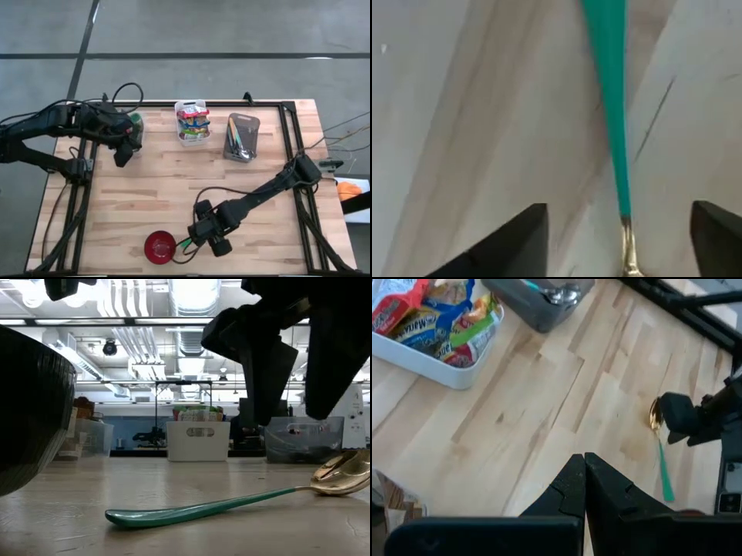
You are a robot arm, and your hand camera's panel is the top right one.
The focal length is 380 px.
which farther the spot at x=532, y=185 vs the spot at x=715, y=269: spot at x=532, y=185
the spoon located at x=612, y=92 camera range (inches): 6
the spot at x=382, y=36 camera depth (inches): 6
